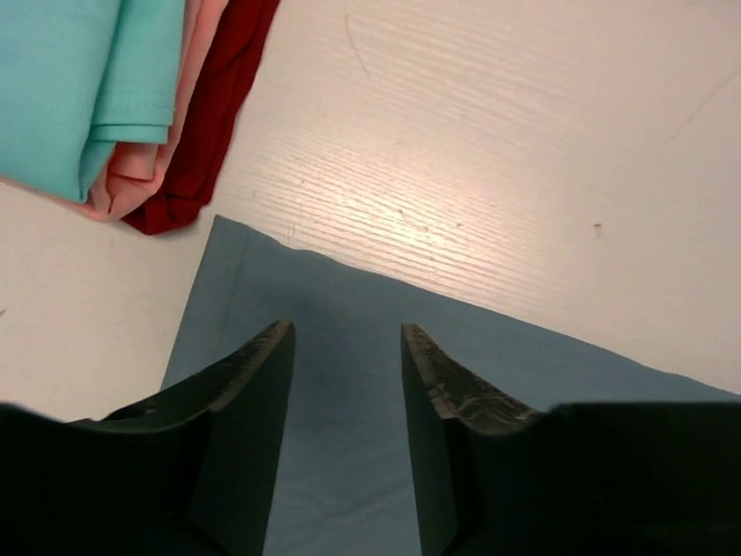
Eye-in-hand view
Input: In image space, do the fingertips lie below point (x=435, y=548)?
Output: No.
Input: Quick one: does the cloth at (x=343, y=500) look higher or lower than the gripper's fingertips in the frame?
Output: The cloth at (x=343, y=500) is lower in the frame.
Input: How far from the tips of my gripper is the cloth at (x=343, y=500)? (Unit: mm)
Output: It's 190mm.
